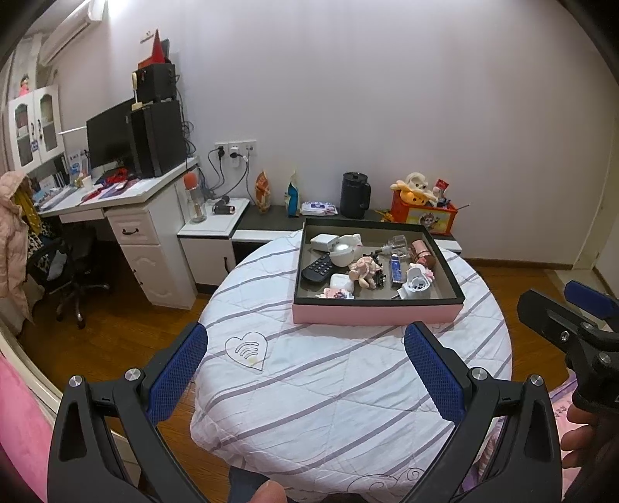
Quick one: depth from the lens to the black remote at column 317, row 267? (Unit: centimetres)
43.5 cm.
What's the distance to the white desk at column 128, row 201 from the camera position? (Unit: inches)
31.7 in.
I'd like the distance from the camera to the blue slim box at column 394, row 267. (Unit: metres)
0.440 m.
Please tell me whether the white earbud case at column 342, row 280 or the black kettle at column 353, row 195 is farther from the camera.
The black kettle.
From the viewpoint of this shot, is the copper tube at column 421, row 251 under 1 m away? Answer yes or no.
Yes.
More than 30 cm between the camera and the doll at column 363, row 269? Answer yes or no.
Yes.
